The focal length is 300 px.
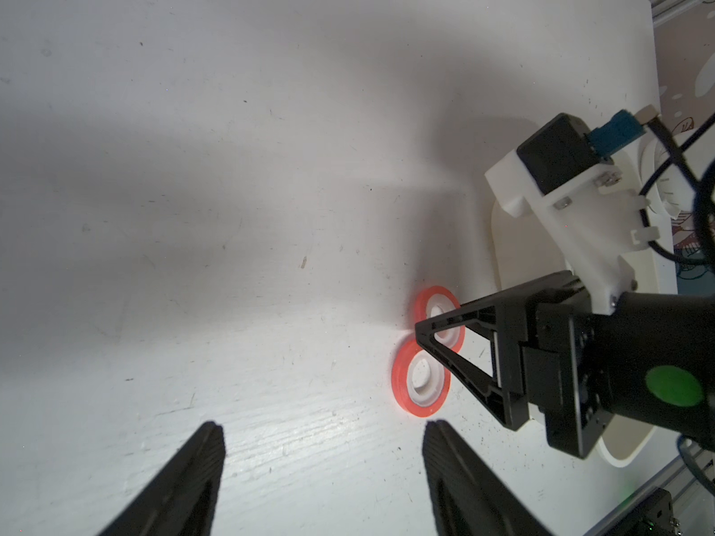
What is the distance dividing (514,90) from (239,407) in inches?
15.02

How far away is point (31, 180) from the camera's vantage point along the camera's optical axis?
0.403 feet

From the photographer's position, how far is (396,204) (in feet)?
0.788

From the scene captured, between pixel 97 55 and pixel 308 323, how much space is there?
178mm

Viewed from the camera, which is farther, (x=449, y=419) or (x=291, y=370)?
(x=449, y=419)

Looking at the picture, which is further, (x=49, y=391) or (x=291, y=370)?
(x=291, y=370)

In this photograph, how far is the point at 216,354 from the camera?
0.535 ft

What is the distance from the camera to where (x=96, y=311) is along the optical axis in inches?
5.28

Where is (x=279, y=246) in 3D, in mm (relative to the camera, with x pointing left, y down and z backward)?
(50, -13, -187)

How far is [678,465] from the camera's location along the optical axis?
0.509 m

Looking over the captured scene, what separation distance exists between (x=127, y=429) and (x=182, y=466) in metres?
0.104

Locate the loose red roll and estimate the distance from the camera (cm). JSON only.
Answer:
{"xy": [420, 378], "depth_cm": 24.3}

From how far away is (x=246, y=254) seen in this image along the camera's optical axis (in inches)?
6.89

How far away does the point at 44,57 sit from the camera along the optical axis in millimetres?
127

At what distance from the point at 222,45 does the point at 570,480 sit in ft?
1.620

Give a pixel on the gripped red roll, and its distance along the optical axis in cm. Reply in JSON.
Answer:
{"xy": [438, 302], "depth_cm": 25.0}

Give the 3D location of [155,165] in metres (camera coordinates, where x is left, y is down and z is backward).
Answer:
(0.110, -0.052, -0.151)

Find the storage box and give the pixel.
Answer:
[510,245]

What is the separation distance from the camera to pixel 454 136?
0.280 meters

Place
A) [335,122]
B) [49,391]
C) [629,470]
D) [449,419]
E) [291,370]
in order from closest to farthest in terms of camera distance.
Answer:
[49,391]
[291,370]
[335,122]
[449,419]
[629,470]
